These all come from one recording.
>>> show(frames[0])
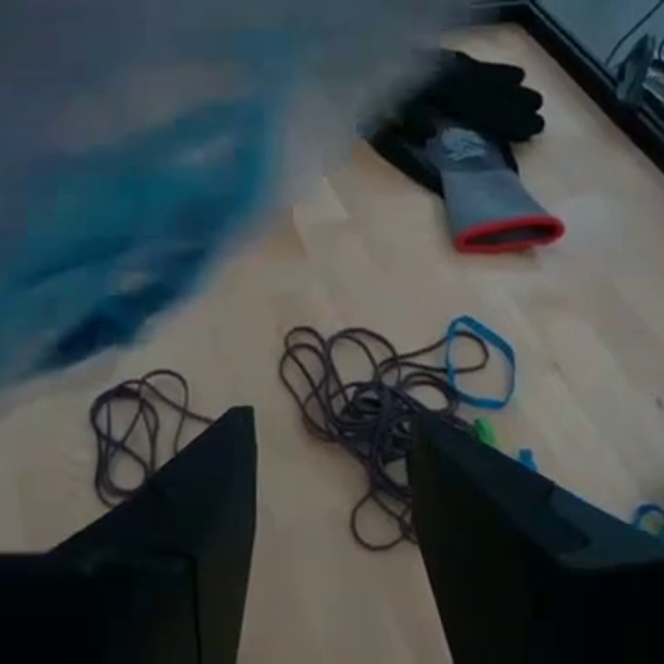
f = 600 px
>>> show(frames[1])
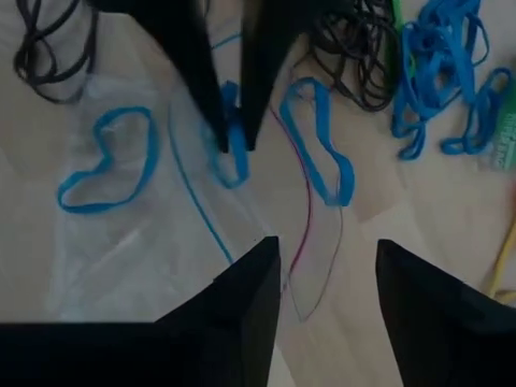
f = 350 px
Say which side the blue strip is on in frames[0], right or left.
Right
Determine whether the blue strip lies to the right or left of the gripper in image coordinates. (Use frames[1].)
Left
